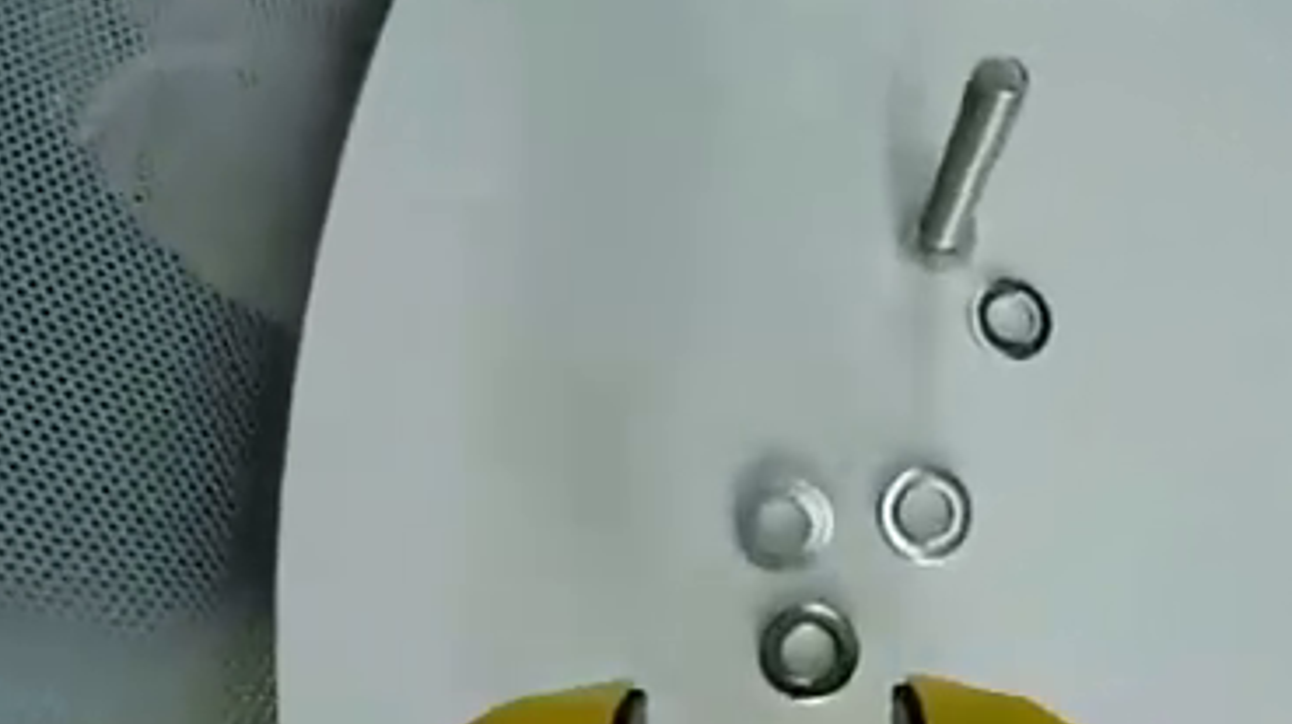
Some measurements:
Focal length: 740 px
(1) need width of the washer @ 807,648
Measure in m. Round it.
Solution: 0.02 metres
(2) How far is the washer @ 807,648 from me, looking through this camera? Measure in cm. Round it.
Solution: 14 centimetres
